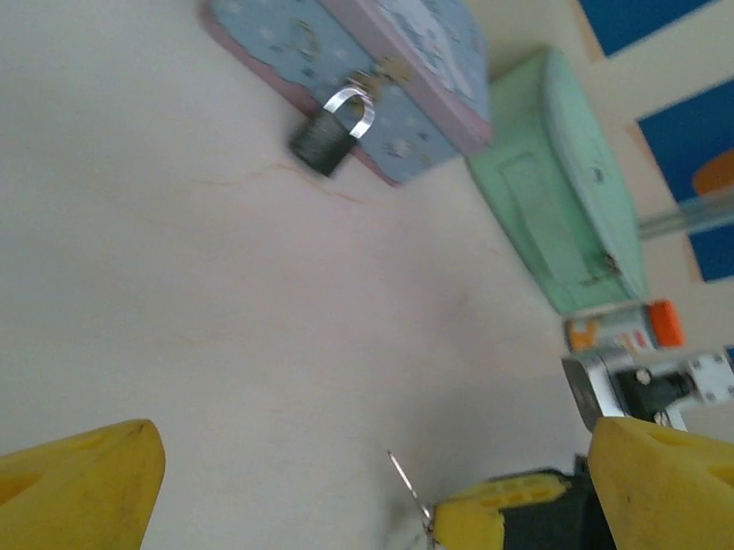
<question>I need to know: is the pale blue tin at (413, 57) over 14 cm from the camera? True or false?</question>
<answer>true</answer>
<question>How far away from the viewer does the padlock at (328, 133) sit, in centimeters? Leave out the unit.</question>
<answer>25.1</answer>
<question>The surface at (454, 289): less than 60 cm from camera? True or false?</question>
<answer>true</answer>
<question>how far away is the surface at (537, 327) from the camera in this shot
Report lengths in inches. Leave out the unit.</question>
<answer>18.3</answer>
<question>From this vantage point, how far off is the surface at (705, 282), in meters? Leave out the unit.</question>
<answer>0.745</answer>
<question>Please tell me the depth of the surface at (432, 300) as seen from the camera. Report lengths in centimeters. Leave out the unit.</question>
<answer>32.6</answer>
